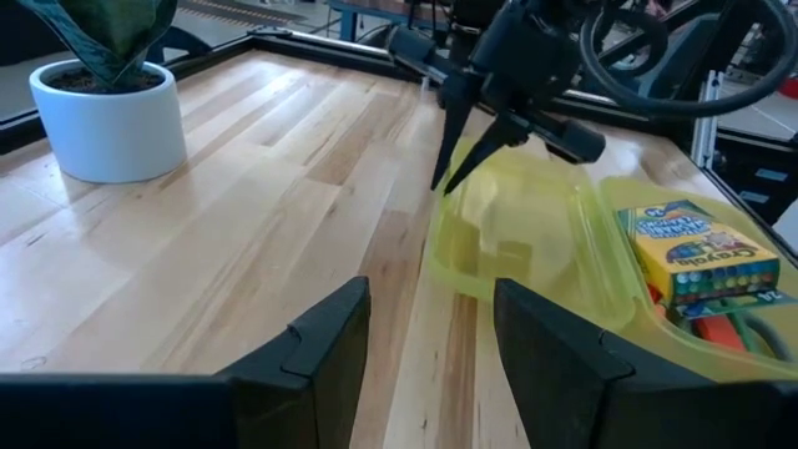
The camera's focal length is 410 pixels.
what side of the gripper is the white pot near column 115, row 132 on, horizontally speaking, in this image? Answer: left
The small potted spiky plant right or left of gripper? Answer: left
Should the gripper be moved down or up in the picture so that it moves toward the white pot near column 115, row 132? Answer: up
